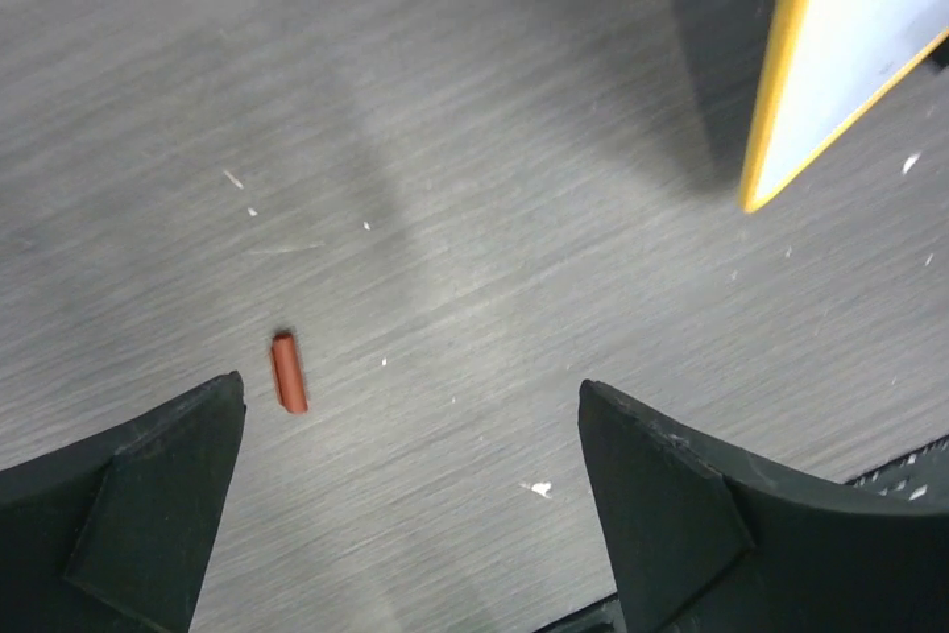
Query: I need to line up with the point near 287,373. How far sideways?
Result: Left 65 millimeters.
Query: How far does the hand need to go straight ahead to be even with the point near 844,66?
Result: 129 millimeters.
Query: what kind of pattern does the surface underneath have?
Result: it has fine streaky lines running diagonally, a bit like wood grain.
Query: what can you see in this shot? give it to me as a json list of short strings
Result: ["two dark gripper jaws", "small reddish-brown stick-like piece", "pale panel with a yellow edge", "white specks and scraps", "grey surface", "black object at the bottom right edge"]
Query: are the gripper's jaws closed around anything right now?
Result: no, they're open and empty
Query: Suppose you drive the end effector forward by 190 millimeters. Would you still come up short of the point near 287,373? (yes/no)
Result: No.
Query: In which lateral direction, left or right, does the point near 844,66 sit relative to the gripper?
Result: Right.
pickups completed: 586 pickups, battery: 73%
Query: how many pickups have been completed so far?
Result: 586 pickups
